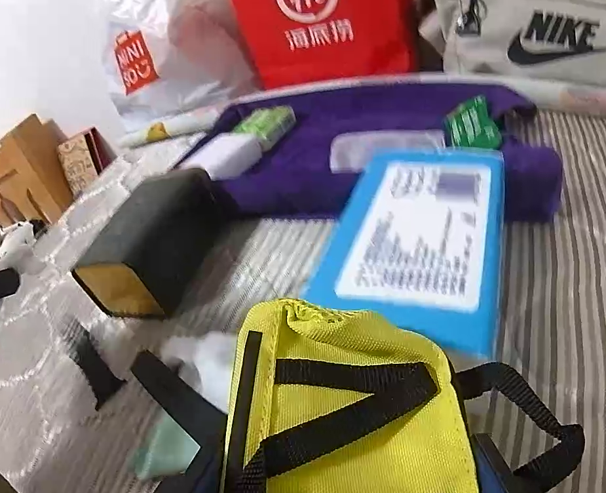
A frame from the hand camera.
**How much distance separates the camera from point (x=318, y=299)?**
It's roughly 18.3 centimetres from the lens.

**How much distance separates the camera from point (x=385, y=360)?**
It's roughly 12.3 centimetres from the lens.

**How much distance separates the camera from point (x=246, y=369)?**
It's roughly 11.9 centimetres from the lens.

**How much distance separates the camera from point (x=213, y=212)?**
It's roughly 35.0 centimetres from the lens.

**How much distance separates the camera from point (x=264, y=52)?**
It's roughly 56.2 centimetres from the lens.

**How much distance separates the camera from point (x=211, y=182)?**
It's roughly 35.2 centimetres from the lens.

